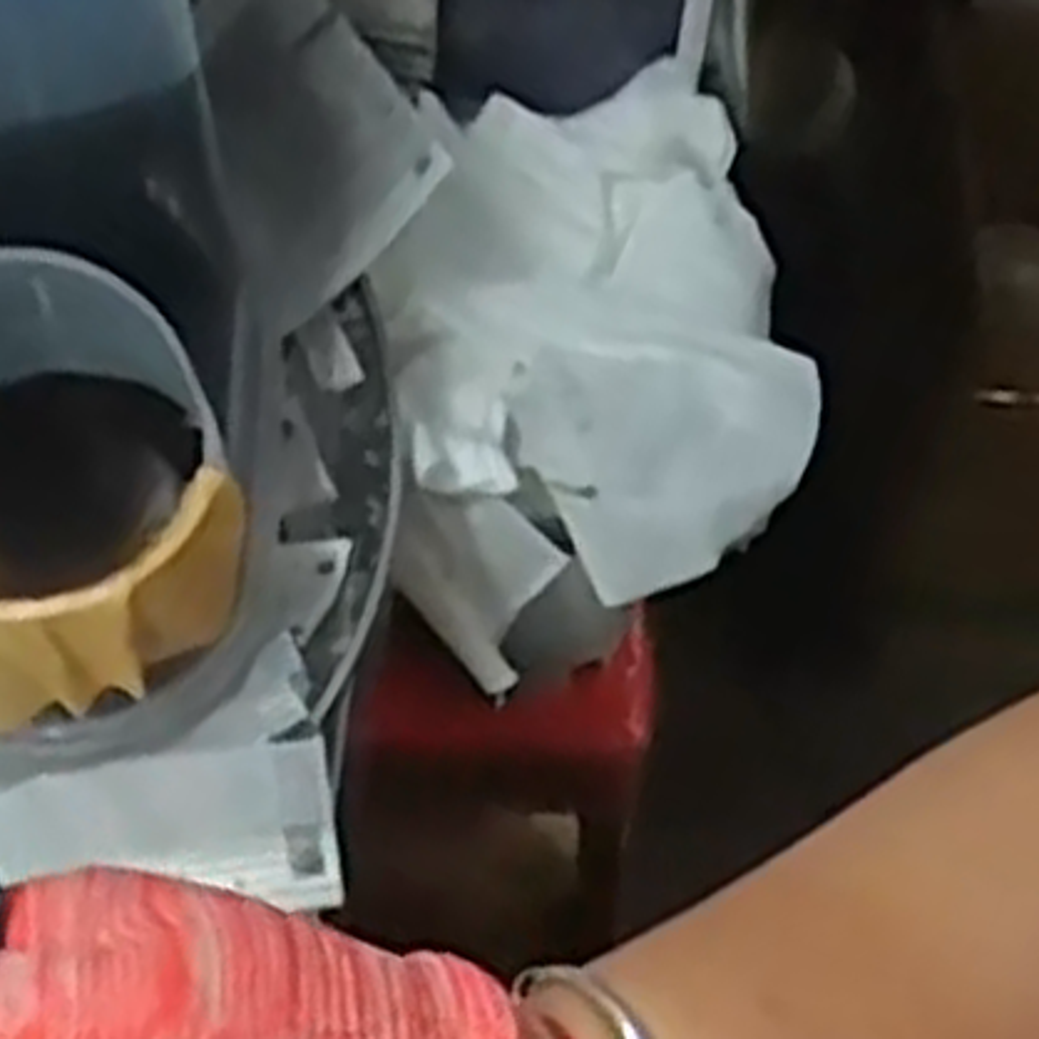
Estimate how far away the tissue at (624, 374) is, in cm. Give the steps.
Endpoints: (503, 97), (503, 696)
Actual size ≈ 19.2 cm
Size in pixels = 696 - 97 = 599 px
Focal length ≈ 1810 px
Depth = focal length * actual size / size in pixels = 1810 * 19.2 / 599 = 58.0 cm
